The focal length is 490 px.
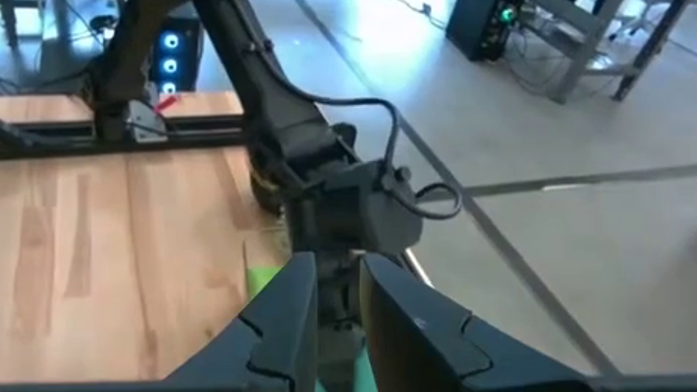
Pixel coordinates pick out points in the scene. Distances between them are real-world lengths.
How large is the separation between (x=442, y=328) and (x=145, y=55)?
0.68 meters

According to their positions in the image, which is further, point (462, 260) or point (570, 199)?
point (570, 199)

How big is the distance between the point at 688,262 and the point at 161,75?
8.421ft

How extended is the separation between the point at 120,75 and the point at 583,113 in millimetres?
3295

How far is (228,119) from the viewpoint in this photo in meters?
0.89

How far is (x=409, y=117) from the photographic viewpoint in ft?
9.47

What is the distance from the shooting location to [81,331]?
535 mm

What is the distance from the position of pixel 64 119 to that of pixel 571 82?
10.643 ft

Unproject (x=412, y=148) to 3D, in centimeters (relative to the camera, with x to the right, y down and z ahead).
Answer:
(32.7, -25.2, 263.5)

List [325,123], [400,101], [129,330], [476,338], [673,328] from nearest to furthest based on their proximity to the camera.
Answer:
[476,338]
[325,123]
[129,330]
[673,328]
[400,101]

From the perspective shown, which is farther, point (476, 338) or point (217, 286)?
point (217, 286)

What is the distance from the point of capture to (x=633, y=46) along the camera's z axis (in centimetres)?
375.3

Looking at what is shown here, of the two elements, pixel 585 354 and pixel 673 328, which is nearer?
pixel 585 354

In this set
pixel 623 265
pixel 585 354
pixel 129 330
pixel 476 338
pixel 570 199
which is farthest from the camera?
pixel 570 199

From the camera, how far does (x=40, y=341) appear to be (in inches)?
20.30

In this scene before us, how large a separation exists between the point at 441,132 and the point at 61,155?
2314 mm

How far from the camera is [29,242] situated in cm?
60.9

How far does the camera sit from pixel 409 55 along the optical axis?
355.3 cm

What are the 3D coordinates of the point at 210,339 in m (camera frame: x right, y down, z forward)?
(-0.163, 0.169, 0.572)

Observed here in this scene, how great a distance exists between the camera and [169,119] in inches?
33.20

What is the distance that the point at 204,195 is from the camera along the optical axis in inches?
29.71

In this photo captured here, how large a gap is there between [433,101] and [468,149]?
496 mm

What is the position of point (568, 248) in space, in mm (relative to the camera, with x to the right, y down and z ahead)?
(967, 231, 2283)
